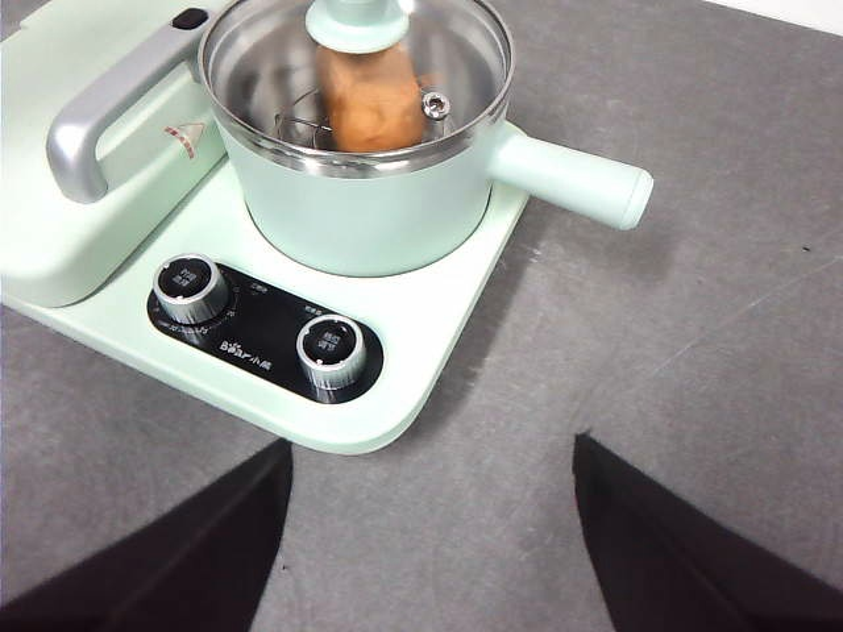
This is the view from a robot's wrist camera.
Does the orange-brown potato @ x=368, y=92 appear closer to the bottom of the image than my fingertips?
no
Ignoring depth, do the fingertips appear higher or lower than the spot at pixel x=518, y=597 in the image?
higher
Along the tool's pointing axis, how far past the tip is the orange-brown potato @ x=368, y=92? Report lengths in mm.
218 mm
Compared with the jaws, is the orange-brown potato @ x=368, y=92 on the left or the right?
left
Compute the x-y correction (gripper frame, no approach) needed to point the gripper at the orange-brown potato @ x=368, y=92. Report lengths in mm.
left by 33 mm and up by 68 mm
